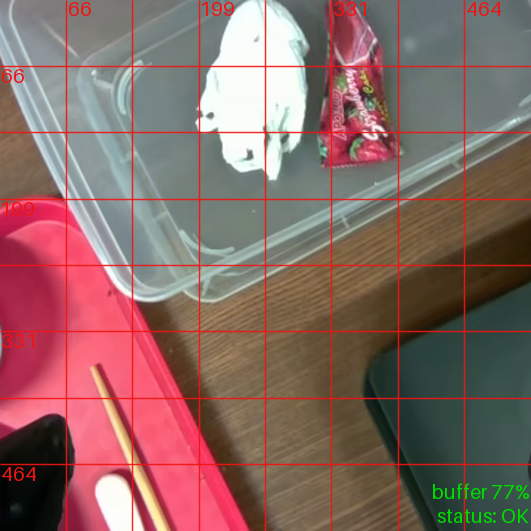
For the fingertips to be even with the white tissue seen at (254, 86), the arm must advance 244 millimeters.
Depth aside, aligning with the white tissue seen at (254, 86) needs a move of 31 millimeters to the left and 49 millimeters up.
